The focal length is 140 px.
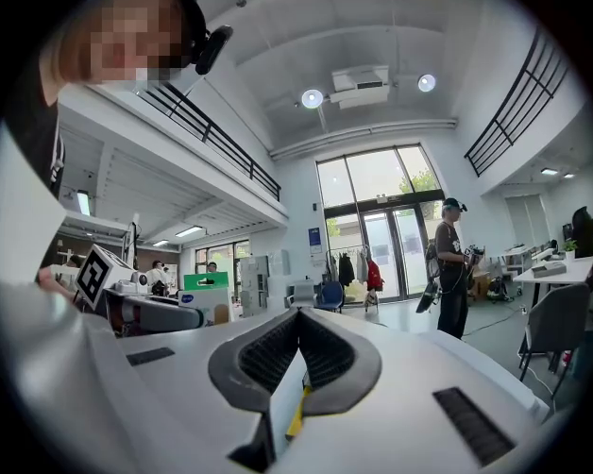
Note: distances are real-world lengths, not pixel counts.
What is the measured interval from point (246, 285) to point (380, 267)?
359.7 cm

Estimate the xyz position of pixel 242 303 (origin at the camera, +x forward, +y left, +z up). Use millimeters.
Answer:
(3631, 1520, -1859)

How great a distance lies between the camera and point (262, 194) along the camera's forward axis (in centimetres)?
299.5

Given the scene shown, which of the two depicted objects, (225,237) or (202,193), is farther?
(225,237)

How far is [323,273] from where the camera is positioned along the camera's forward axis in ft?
11.440

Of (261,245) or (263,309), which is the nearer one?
(263,309)

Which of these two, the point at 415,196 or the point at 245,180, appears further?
the point at 415,196

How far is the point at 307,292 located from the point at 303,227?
1.746 meters

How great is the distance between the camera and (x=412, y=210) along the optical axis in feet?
10.669

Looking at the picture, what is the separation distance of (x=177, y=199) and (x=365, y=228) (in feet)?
15.031

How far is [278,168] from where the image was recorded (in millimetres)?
4655

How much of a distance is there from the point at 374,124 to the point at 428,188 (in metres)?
2.497

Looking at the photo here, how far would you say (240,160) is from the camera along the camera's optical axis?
294.0cm

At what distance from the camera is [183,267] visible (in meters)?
5.471

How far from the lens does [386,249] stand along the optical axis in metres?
3.360

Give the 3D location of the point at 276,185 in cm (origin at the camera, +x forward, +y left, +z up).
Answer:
(424.7, 63.2, 159.8)

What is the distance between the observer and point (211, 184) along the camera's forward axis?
1.820 metres

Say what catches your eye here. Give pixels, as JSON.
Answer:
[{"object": "bandage box", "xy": [204, 299]}]
